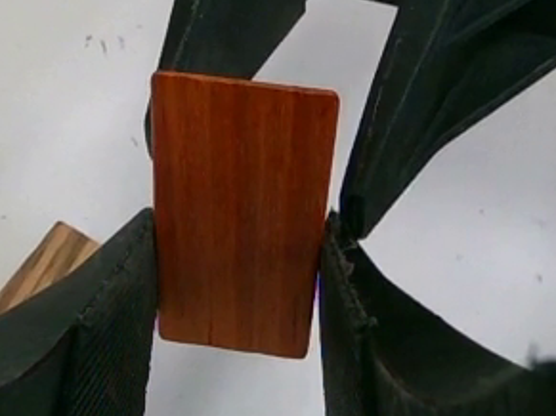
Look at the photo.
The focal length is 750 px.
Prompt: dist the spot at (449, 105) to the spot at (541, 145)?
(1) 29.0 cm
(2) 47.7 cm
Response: 2

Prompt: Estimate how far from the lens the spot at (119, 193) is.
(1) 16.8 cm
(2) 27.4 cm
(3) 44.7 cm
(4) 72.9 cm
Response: 3

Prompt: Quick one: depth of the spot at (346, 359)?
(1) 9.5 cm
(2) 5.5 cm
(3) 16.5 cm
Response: 1

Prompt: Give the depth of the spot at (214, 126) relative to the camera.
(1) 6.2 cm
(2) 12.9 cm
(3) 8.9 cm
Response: 2

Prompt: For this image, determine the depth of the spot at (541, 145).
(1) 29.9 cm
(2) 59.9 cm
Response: 2

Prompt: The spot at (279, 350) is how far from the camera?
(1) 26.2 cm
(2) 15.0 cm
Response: 2

